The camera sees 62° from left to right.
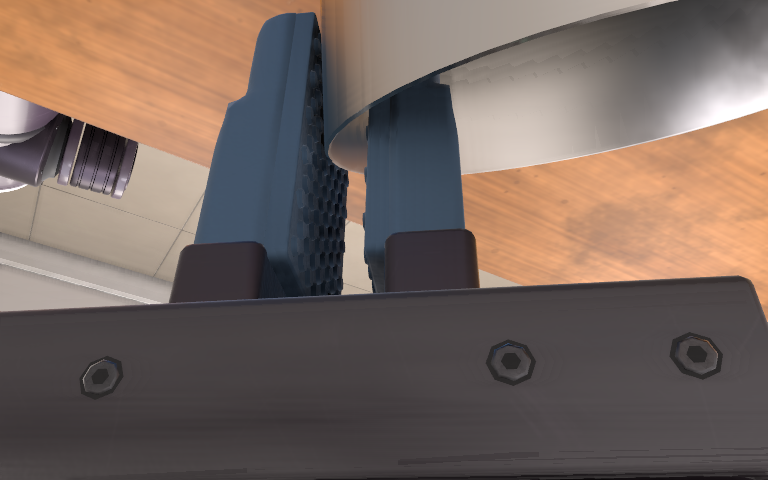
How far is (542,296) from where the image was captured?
0.221 feet

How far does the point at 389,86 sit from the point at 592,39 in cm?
9.6

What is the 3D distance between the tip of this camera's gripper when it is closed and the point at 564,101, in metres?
0.061

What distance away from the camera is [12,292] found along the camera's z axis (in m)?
1.980

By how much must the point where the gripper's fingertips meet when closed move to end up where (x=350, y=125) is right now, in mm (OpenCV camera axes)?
(-2, 7, 3)

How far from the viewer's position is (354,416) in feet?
0.204

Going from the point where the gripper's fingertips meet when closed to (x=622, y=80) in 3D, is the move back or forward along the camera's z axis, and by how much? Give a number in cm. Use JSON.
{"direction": "forward", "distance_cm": 2.9}

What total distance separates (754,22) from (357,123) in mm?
87

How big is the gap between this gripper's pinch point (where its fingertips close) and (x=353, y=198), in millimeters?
208

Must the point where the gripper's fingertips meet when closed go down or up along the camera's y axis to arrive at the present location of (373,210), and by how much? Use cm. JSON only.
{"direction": "down", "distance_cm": 2.7}

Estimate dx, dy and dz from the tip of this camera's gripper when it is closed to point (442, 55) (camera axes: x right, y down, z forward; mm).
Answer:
(12, 9, -52)

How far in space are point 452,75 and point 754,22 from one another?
6.6 cm

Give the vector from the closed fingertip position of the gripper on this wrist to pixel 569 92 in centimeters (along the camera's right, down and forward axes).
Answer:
(5.2, -0.7, 3.3)

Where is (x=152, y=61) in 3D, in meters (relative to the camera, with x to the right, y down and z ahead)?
(-0.096, -0.074, 0.263)

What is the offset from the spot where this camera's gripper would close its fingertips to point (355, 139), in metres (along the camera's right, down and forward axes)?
(-0.001, 0.010, 0.005)

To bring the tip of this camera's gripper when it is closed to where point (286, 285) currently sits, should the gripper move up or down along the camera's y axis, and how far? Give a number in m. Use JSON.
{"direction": "down", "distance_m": 0.037}

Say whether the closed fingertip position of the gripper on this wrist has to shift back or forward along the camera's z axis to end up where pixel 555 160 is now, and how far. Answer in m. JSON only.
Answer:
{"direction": "forward", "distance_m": 0.035}

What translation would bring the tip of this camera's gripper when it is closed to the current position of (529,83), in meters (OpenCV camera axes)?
(0.042, -0.009, 0.034)

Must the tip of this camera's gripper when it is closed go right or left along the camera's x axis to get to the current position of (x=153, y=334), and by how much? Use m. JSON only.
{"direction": "left", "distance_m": 0.021}

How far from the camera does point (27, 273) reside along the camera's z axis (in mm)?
2027
